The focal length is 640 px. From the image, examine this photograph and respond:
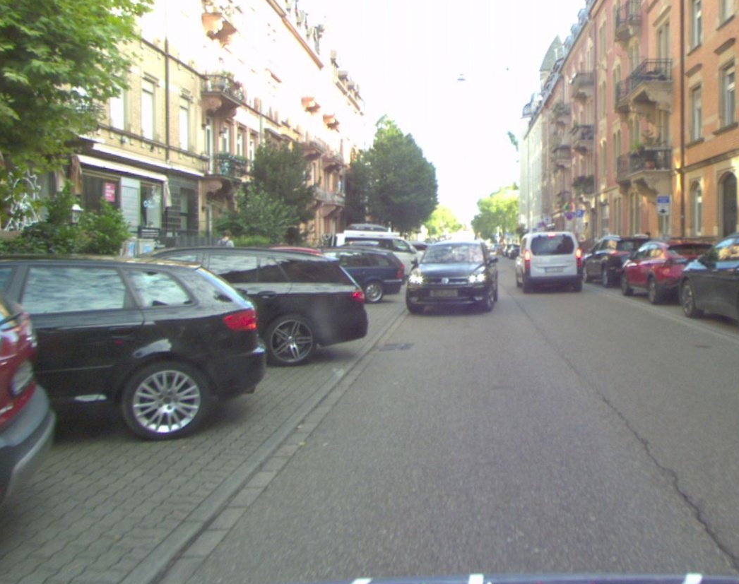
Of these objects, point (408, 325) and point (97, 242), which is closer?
point (408, 325)

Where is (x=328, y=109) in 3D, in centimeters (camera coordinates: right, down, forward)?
(-293, -1542, 5454)

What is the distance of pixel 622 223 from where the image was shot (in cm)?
3288

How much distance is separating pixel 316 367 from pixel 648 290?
29.0 ft

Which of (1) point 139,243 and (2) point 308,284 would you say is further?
(1) point 139,243

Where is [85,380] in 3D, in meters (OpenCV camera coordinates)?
(-1.96, 0.62, 5.10)

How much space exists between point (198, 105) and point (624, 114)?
1977 centimetres

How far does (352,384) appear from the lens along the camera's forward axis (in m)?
8.12

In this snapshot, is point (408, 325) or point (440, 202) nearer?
point (408, 325)

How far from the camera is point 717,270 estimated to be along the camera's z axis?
9.78 meters

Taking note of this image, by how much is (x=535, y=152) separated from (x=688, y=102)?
5448 cm

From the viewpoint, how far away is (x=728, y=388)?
657cm

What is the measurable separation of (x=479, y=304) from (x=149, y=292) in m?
9.37

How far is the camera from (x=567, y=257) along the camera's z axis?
1821 centimetres

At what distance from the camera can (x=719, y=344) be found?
9105 mm

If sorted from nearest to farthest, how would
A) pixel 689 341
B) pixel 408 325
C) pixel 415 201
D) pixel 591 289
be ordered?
pixel 689 341
pixel 408 325
pixel 591 289
pixel 415 201

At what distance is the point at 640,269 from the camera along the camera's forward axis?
15.1 meters

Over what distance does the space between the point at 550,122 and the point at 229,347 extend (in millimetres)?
61297

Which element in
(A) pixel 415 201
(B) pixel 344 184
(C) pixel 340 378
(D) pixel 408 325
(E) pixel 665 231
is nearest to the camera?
(C) pixel 340 378

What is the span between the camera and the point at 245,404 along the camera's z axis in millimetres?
5658

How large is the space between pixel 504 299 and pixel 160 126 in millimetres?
15644

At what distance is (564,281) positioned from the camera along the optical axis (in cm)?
1821

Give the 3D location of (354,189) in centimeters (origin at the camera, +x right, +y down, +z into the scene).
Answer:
(-97, -1063, 6705)
